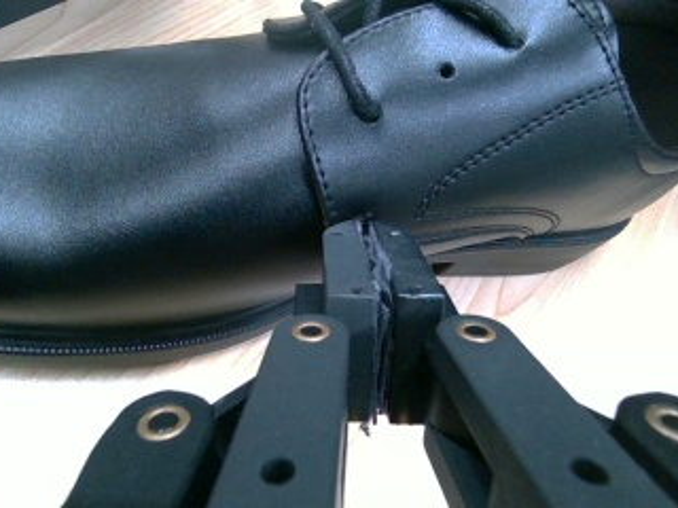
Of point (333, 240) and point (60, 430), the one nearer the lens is point (333, 240).
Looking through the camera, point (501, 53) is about 115 mm away.
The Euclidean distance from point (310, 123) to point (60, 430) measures 109 mm.
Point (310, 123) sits 125 mm from the camera.
